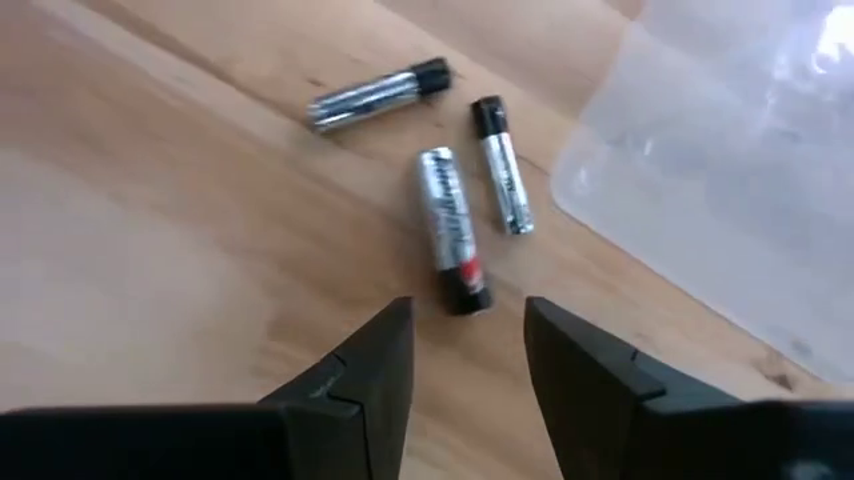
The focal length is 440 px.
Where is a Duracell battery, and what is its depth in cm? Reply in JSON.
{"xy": [407, 86], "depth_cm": 13.1}
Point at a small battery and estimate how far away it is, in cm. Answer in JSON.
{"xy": [467, 295], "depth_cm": 13.1}
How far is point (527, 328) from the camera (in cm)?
10.3
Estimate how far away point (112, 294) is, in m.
0.12
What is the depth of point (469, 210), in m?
0.14
